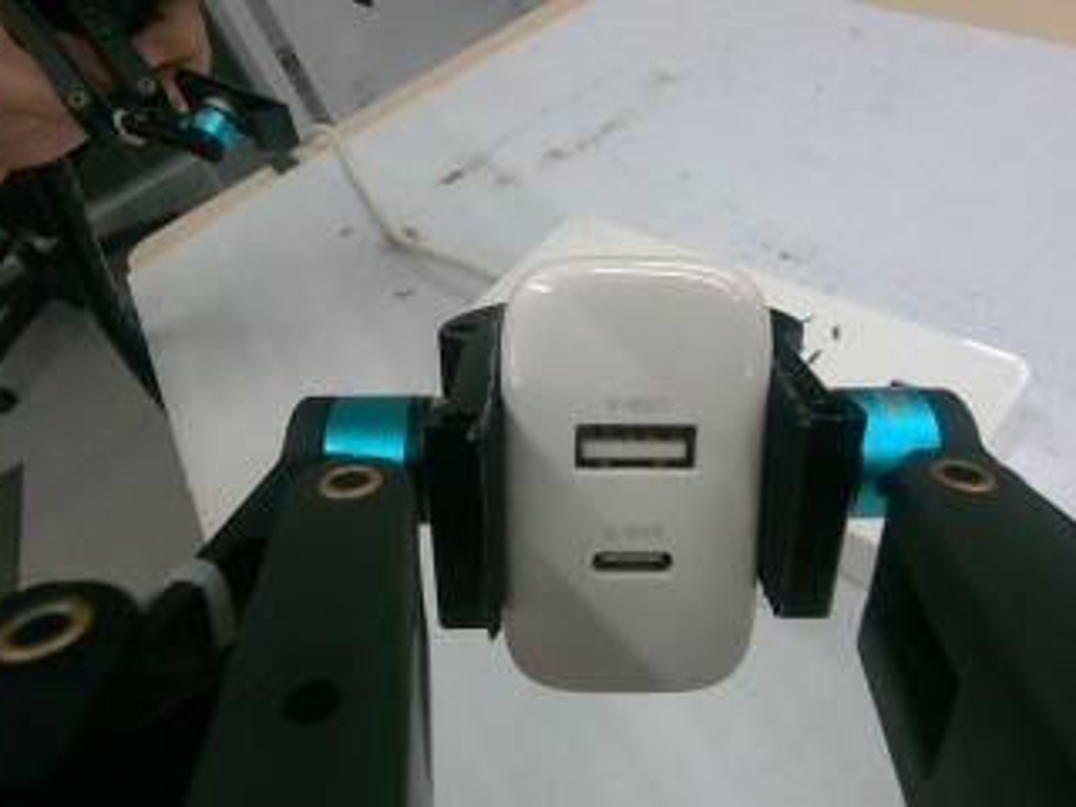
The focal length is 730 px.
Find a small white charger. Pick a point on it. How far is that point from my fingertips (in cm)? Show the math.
Where the fingertips would meet: at (611, 445), depth ~ 11.2 cm
Small white charger: at (637, 334), depth ~ 9.5 cm
Forward = object depth - fingertip depth = 9.5 - 11.2 = -1.7 cm
Right of the fingertips ~ 0.2 cm
Down from the fingertips ~ -1.5 cm
Distance = sqrt(forward**2 + right**2 + down**2) = sqrt((-1.7)**2 + 0.2**2 + (-1.5)**2) = 2.3 cm
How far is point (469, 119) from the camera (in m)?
0.54
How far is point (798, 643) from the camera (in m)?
0.23
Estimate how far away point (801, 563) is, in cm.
9.2
